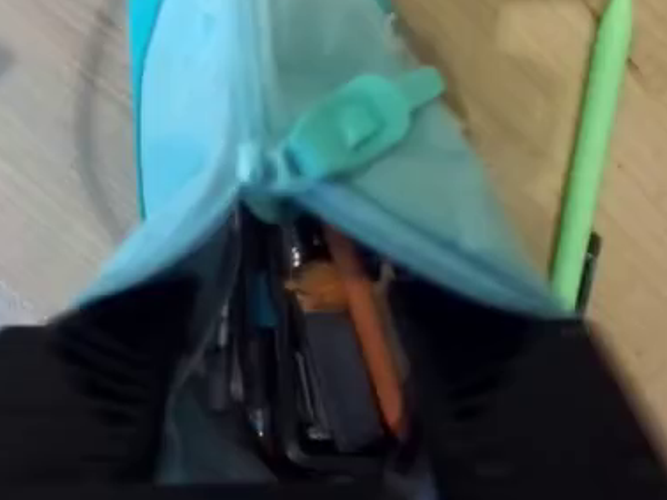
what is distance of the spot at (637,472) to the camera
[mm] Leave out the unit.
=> 113
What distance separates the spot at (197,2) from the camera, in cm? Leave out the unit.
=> 18.8
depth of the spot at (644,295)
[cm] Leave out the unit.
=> 26.2
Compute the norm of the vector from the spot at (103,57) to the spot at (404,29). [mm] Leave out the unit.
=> 103
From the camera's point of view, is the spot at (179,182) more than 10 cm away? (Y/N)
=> Y
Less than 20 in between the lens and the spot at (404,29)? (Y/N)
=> Y
